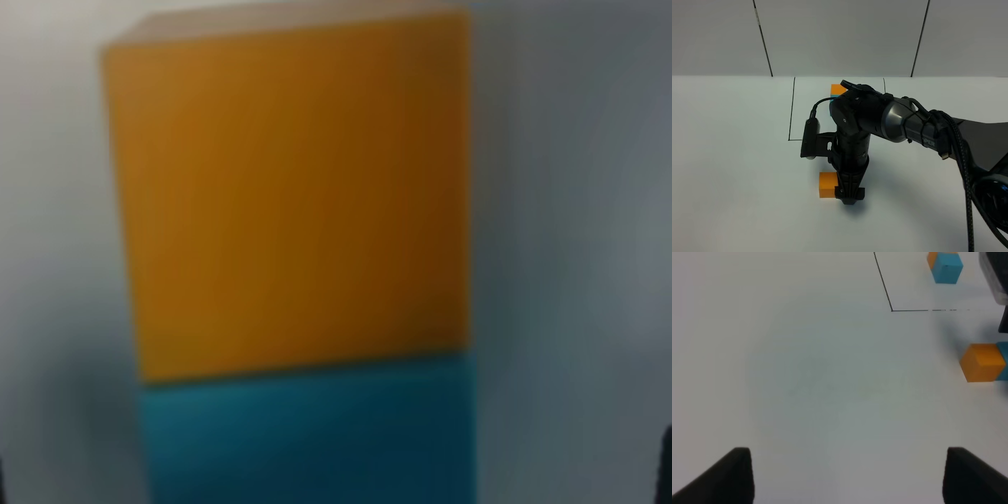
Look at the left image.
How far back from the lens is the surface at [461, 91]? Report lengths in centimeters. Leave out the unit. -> 11.2
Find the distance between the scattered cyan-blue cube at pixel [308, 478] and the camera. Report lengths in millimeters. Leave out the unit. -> 120
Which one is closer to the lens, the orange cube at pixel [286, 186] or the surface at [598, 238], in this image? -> orange cube at pixel [286, 186]
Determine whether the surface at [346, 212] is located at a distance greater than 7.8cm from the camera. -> Yes
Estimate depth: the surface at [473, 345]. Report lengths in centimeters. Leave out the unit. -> 17.9
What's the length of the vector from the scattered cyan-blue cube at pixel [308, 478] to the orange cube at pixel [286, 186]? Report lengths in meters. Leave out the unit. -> 0.041
